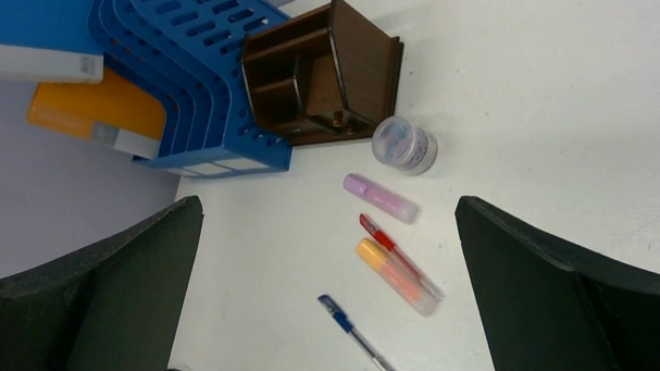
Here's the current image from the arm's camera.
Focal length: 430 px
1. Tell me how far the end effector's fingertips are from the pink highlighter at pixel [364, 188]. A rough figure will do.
16 inches
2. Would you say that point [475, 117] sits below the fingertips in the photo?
no
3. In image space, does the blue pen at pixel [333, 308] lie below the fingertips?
yes
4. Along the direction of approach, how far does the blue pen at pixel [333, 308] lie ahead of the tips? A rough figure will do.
4 inches
